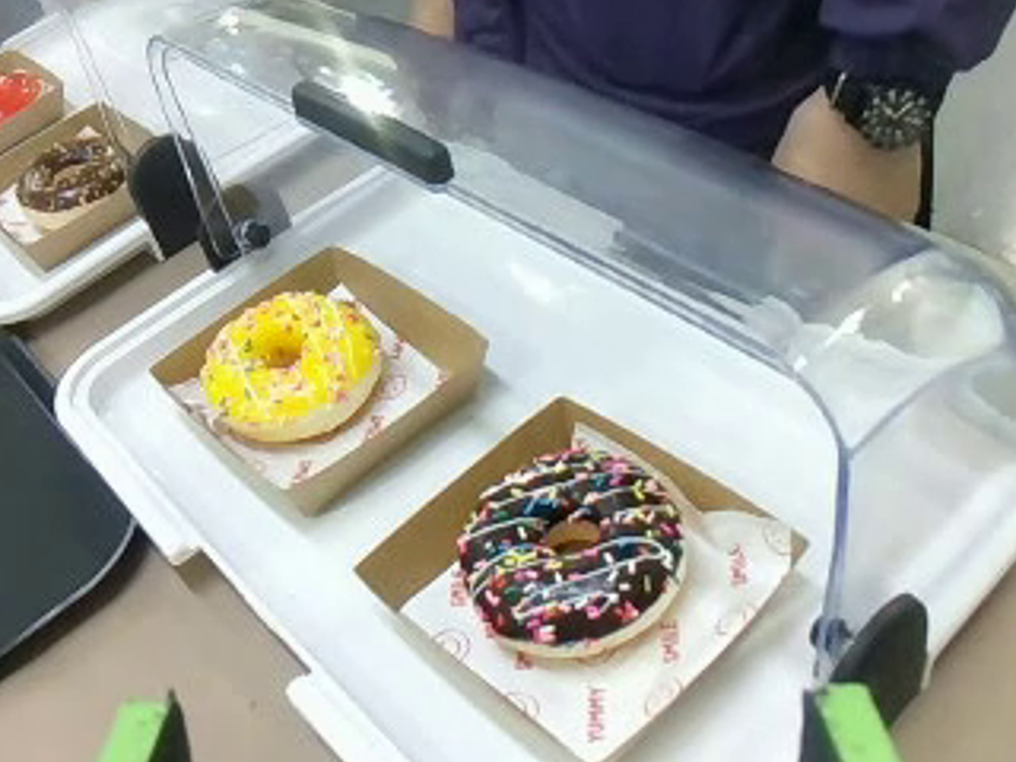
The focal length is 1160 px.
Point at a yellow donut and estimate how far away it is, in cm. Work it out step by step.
Location: (290, 373)
Endpoints: (213, 408), (372, 329)
Size in the image = √((372 - 213)² + (408 - 329)²) = 178 px
Real size ≈ 8.8 cm
Distance from the camera = focal length · real size / size in the image = 1160 · 8.8 / 178 = 57.3 cm
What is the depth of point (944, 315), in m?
0.33
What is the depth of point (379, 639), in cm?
49.4
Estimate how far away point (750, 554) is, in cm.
44.9
